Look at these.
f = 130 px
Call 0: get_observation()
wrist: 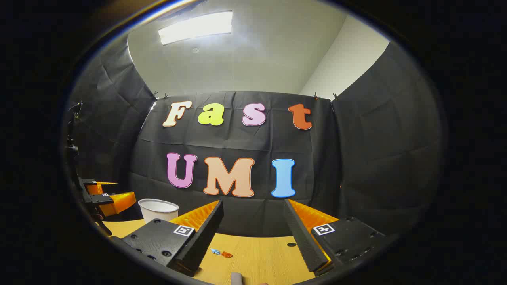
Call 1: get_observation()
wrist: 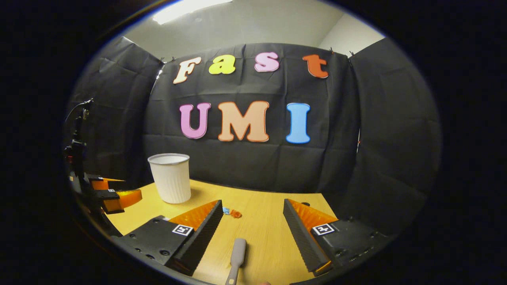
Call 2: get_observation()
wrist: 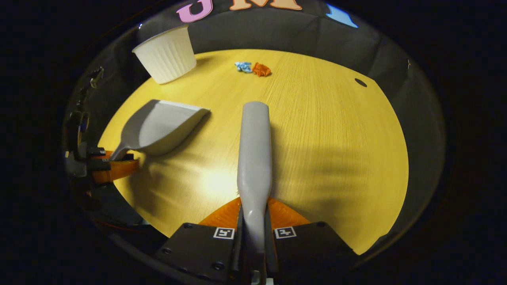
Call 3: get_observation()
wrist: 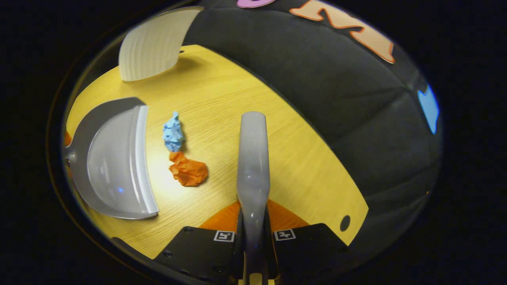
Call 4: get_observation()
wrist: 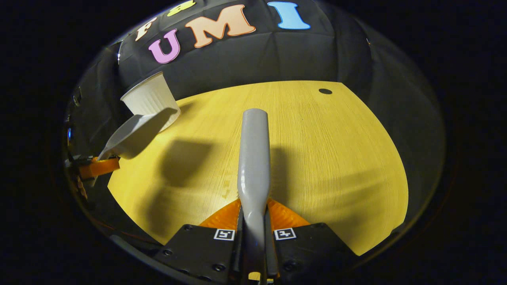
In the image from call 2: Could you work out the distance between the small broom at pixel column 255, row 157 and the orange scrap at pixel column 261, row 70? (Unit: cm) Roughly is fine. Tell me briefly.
Somewhere around 29 centimetres.
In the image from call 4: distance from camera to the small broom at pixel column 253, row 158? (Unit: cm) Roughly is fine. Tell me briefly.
Close to 12 centimetres.
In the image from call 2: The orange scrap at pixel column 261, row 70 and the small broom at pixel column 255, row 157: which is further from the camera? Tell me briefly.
The orange scrap, by depth.
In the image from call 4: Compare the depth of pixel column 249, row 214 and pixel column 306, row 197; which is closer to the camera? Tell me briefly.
Pixel column 249, row 214 sits closer.
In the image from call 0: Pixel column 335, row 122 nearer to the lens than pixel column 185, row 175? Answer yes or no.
no
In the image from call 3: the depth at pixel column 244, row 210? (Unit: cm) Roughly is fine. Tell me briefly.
Looks like 10 centimetres.
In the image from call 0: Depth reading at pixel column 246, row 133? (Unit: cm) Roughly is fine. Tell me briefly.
Roughly 89 centimetres.
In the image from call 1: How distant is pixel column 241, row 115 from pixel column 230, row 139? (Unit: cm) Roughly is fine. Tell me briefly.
It comes to 18 centimetres.
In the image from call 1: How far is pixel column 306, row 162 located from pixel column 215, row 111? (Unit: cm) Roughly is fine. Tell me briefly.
My estimate is 70 centimetres.
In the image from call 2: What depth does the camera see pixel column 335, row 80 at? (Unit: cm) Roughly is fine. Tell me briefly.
Depth: 27 centimetres.
